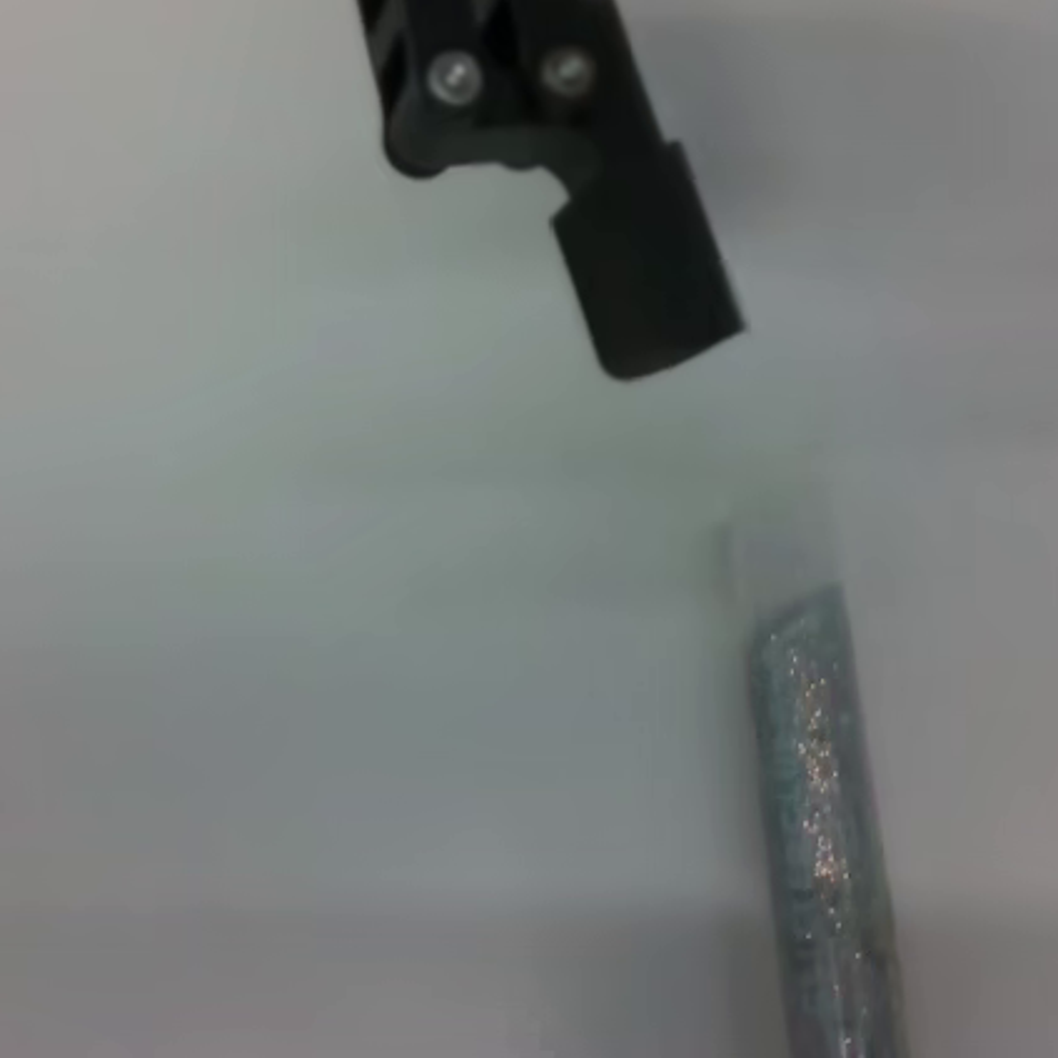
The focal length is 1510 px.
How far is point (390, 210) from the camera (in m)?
0.249
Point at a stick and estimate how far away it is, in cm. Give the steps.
Position in the image: (819, 862)
Opposite edges: (762, 780), (866, 766)
Size in pixels = sqrt((866 - 762)^2 + (780 - 766)^2) = 105 px
Physical size ≈ 1.4 cm
Depth = focal length * physical size / size in pixels = 1510 * 1.4 / 105 = 20.1 cm
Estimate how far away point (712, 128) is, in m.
0.251
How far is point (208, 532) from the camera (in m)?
0.230
